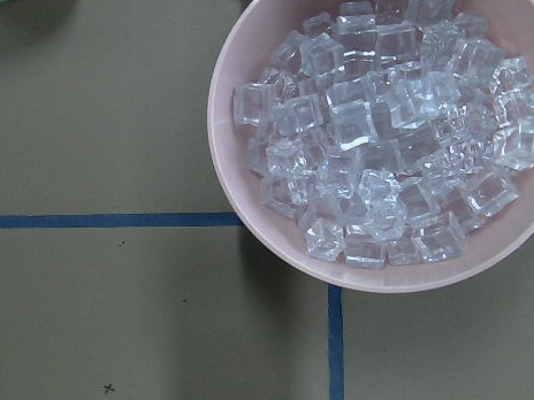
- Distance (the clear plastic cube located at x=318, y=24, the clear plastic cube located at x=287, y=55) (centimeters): 3
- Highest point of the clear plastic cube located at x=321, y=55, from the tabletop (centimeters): 6
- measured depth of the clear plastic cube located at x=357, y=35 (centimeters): 34
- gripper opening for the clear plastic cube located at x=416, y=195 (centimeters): 2
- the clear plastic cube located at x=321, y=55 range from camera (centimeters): 34
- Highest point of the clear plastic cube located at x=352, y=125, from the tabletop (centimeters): 7
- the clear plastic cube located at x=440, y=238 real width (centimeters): 3
